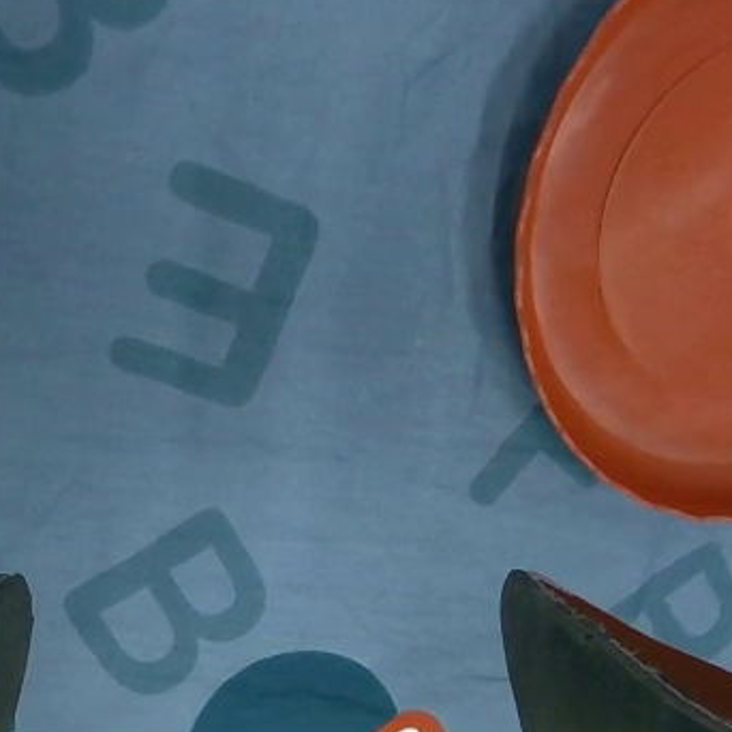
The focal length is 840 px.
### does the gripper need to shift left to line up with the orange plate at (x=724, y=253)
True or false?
false

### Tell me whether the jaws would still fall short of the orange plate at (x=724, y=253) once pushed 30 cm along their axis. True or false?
false

